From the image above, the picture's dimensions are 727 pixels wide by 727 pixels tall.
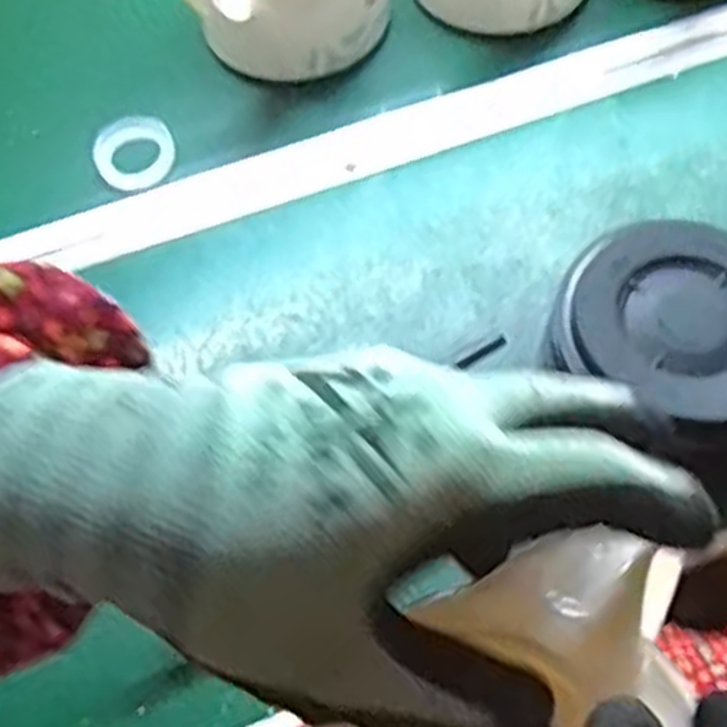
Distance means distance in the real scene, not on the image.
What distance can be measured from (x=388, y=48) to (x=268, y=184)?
0.15 metres

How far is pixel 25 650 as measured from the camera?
301 mm

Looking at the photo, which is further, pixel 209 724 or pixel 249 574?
pixel 209 724

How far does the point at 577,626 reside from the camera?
11.02 inches

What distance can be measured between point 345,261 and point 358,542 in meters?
0.46

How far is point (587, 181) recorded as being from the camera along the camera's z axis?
0.71m

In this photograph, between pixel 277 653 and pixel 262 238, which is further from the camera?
pixel 262 238

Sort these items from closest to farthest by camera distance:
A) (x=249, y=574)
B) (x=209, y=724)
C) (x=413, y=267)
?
1. (x=249, y=574)
2. (x=209, y=724)
3. (x=413, y=267)

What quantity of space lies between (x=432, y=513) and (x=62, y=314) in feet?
0.43

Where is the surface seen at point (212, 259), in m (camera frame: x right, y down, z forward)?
(-0.102, -0.071, 0.688)

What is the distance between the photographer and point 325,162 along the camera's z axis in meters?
0.72

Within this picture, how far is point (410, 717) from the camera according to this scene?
9.75 inches

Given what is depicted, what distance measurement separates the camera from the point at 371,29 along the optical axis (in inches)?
29.54

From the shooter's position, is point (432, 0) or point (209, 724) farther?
point (432, 0)

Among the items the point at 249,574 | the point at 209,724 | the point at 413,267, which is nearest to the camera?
the point at 249,574

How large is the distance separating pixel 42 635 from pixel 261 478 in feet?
0.35

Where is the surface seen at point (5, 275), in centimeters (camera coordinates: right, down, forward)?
(-10.0, -2.5, 28.8)

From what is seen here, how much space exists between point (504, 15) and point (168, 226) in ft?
0.98

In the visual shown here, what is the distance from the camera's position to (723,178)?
2.328 feet

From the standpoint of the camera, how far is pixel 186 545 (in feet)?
0.77

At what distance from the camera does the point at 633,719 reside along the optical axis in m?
0.23

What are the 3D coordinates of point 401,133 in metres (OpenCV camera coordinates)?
(0.028, -0.169, 0.732)

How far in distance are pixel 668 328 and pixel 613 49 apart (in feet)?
1.00
